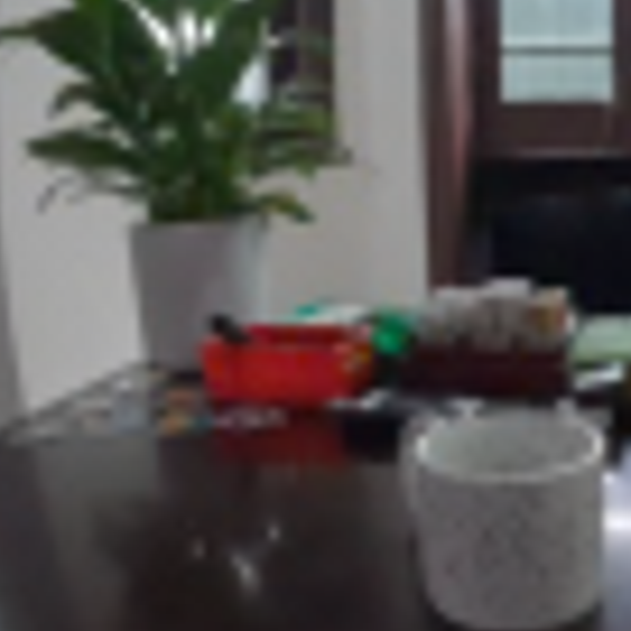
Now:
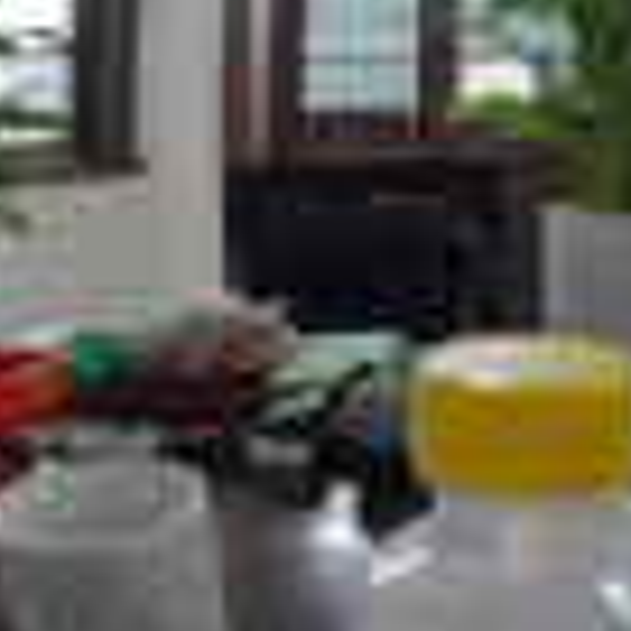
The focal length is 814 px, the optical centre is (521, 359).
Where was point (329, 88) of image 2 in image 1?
[526, 79]
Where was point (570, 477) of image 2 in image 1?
out of view
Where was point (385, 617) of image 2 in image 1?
out of view
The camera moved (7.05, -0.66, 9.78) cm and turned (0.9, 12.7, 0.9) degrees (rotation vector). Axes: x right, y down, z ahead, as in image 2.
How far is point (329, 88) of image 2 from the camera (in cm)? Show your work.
Same point in image 1: (526, 79)
Lens distortion: too large to triangulate
Estimated depth ≈ 351.3 cm
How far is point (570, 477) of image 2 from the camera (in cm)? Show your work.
Same point in image 1: out of view, so can't triangulate
Estimated depth ≈ 11.8 cm
